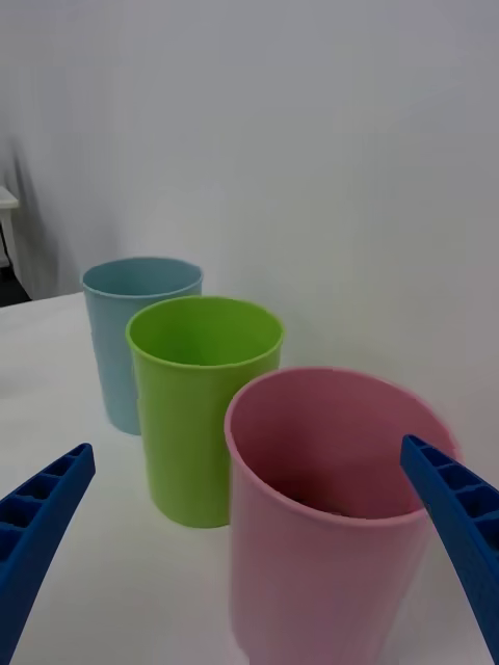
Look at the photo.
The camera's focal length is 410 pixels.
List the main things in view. There are three cups in pink, green and light blue on a white surface, with two gripper fingers at the sides and a pale wall behind.
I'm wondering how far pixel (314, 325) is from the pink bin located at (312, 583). ~37.0 centimeters
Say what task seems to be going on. The gripper seems to be positioned around the pink cup, perhaps to pick it up or having just put it down.
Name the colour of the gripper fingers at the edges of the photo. The gripper fingers are dark blue.
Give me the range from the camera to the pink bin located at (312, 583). ~25.8 centimeters
